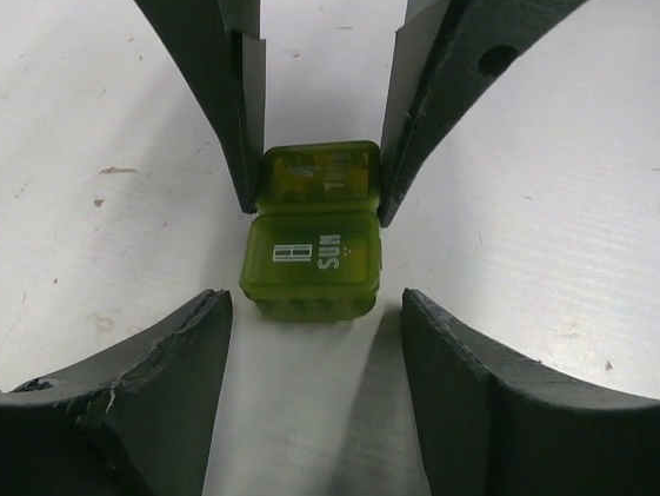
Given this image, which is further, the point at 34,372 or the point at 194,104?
the point at 194,104

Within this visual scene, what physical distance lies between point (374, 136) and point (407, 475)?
126 mm

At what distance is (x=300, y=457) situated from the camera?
13.5 centimetres

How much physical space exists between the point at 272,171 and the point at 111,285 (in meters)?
0.073

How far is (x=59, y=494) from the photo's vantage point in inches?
2.35

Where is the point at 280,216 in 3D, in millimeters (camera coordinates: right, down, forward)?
(-16, -10, 146)

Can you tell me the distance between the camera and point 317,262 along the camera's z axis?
0.135 meters

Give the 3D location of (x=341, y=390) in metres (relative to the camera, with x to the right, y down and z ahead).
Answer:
(0.004, 0.044, 0.144)

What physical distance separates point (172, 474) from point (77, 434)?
4.5 centimetres

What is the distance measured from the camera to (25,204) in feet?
0.604

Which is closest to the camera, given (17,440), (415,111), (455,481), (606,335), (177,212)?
(17,440)

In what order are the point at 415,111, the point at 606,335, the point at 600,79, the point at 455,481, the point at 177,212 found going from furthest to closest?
the point at 600,79, the point at 177,212, the point at 606,335, the point at 415,111, the point at 455,481

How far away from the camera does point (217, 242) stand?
0.562ft

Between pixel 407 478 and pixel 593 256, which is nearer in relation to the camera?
pixel 407 478

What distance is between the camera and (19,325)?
0.521ft

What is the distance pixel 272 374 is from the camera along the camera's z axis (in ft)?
0.483

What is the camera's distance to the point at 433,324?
0.112 meters

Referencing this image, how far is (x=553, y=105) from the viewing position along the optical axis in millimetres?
195

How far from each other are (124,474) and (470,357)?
0.213 ft

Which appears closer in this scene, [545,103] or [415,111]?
[415,111]

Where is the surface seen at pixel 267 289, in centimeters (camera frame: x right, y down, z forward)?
(-1.8, 1.2, 13.2)

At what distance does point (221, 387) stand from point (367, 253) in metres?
0.063

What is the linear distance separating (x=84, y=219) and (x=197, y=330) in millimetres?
97
